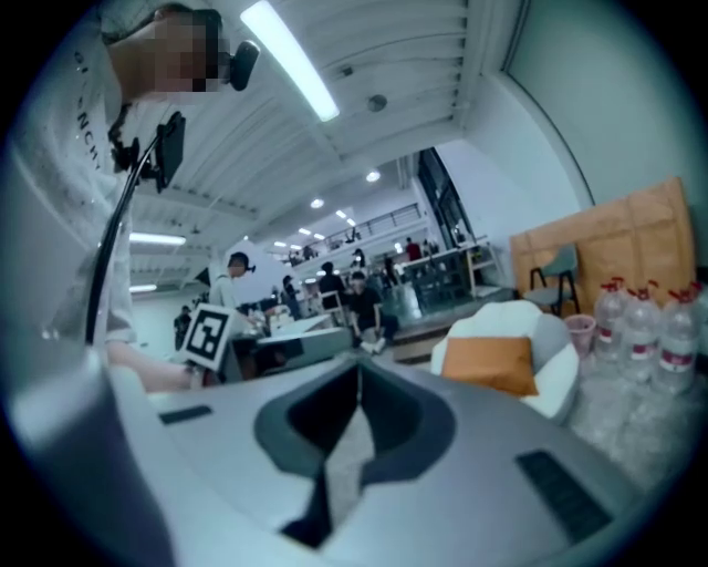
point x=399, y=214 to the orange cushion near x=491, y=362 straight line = 6602 mm
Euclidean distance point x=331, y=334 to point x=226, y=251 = 4508 mm
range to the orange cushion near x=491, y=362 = 663 mm
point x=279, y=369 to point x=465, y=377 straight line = 918 mm
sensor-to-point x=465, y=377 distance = 686 mm
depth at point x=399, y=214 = 6435 mm
